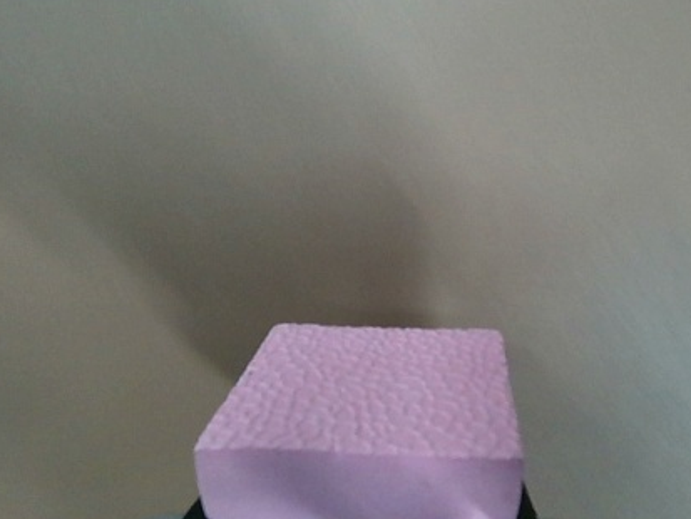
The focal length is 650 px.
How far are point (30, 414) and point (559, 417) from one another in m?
0.188

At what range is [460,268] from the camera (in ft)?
0.679

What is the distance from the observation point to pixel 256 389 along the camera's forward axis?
13.8cm

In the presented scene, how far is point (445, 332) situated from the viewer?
0.163m

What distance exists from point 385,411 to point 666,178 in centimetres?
12.2

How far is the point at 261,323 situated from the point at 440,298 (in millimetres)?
61

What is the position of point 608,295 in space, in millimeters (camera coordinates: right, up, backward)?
(85, -12, -202)

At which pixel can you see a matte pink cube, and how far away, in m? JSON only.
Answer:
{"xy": [362, 496], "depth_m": 0.117}

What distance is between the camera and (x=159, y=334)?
22.9cm

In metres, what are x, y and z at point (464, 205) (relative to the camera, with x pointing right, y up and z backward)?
(0.037, 0.017, -0.201)

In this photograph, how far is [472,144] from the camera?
196mm

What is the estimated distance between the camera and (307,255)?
0.213 metres

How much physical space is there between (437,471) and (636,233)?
119mm

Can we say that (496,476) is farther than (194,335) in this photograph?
No

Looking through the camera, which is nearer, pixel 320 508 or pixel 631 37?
pixel 320 508

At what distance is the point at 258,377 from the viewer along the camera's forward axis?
0.467 ft

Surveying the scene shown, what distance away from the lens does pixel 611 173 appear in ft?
0.630

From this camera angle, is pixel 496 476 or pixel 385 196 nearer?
pixel 496 476
